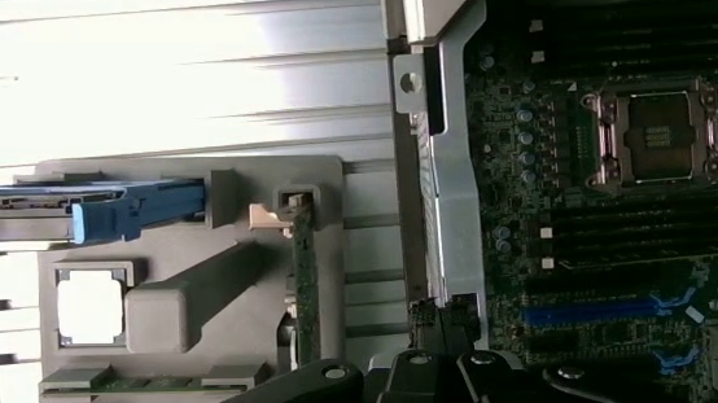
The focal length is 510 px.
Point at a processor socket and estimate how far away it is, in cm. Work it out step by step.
Position in the image: (659, 128)
Edge pixels: (650, 83), (659, 184)
Size in the image = √((659 − 650)² + (184 − 83)²) = 101 px
Actual size ≈ 6.9 cm
Depth = focal length × actual size ÷ size in the image = 510 × 6.9 ÷ 101 = 34.8 cm
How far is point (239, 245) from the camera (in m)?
0.346
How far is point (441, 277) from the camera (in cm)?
20.3
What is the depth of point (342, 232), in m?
0.364
